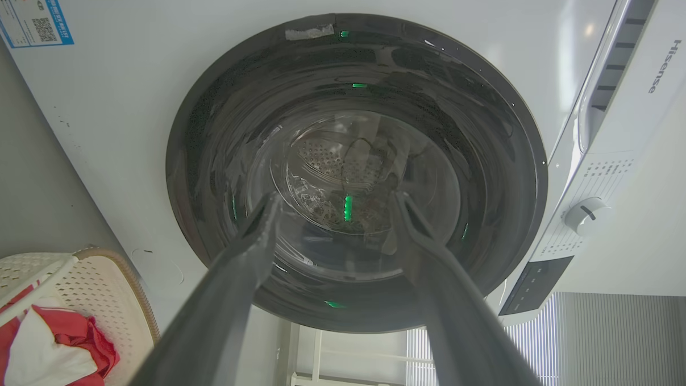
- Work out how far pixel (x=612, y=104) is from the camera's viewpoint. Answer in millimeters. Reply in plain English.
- The camera is 304 millimeters from pixel (x=612, y=104).
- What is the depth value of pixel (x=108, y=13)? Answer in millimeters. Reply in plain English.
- 299 millimeters from the camera.
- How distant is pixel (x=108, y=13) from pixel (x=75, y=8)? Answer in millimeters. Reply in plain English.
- That's roughly 47 millimeters.
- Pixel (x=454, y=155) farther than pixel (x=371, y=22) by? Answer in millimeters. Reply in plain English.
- About 85 millimeters.
